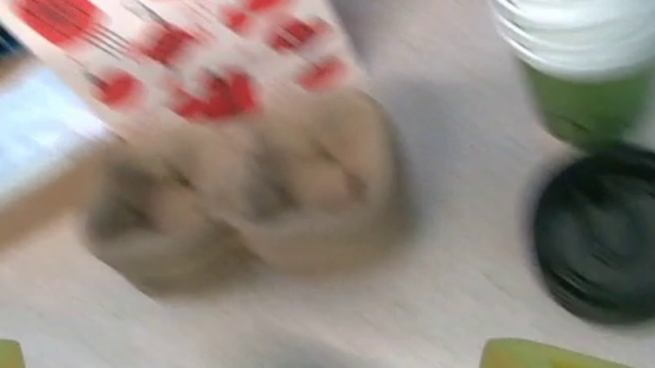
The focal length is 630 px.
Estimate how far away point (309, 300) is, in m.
0.441
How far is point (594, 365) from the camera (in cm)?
7.8
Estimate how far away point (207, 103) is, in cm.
53.8
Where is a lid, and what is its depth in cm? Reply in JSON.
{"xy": [625, 220], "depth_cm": 33.6}
